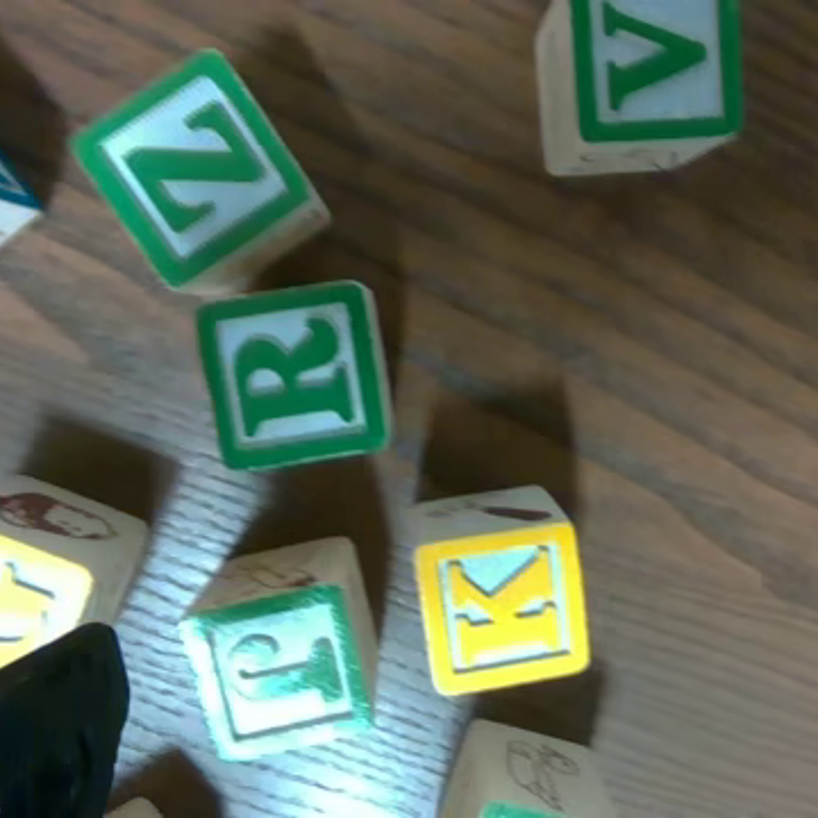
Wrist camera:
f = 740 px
- Going left to right through the image, is the small cube at (498,564) the first of the green block at (291,344) and the small cube at (498,564) you would count?
Options: yes | no
- no
- If this photo were printed on clear film and viewed from the back, would the small cube at (498,564) be on the right or left of the green block at (291,344)?
Options: left | right
- left
